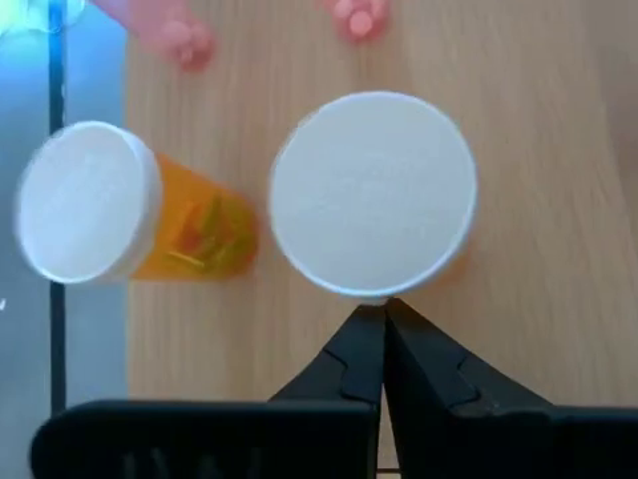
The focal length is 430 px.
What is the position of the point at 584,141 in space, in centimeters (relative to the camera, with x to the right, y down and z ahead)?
(9.0, -3.3, 14.1)

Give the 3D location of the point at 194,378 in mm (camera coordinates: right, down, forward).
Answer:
(-51, 58, 181)

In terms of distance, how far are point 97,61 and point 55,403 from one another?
1190 millimetres

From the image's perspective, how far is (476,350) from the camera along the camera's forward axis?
0.144 metres

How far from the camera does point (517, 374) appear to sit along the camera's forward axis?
13.8cm

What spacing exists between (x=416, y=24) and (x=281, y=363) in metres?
0.144

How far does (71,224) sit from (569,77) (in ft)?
0.553

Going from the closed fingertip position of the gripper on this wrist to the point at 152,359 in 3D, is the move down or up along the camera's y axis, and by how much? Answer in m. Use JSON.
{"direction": "down", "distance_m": 0.032}

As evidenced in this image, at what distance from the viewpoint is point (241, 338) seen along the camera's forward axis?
177 mm

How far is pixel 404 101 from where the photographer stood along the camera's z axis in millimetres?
93

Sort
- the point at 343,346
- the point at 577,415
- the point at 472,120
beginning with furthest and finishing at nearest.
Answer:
the point at 472,120
the point at 343,346
the point at 577,415

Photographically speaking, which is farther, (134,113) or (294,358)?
(134,113)

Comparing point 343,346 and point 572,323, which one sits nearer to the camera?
point 343,346

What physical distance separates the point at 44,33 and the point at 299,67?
197.4 centimetres

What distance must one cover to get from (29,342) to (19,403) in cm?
21.0

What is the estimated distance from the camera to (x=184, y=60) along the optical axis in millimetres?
196

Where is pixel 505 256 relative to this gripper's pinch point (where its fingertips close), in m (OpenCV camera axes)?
(0.048, -0.015, 0.036)

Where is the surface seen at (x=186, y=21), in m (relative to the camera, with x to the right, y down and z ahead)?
(-0.056, -0.092, 0.186)

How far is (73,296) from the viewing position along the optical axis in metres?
1.497

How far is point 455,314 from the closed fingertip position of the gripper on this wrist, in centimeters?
5.1

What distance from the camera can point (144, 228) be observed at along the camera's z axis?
0.410 ft

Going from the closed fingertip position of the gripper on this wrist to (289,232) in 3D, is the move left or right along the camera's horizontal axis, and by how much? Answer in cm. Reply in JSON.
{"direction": "left", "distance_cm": 2.3}

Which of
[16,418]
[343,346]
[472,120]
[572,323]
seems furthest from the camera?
[16,418]

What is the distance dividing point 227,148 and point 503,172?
0.377ft

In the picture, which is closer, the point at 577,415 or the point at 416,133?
the point at 577,415

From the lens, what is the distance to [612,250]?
0.437ft

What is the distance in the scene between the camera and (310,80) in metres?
0.183
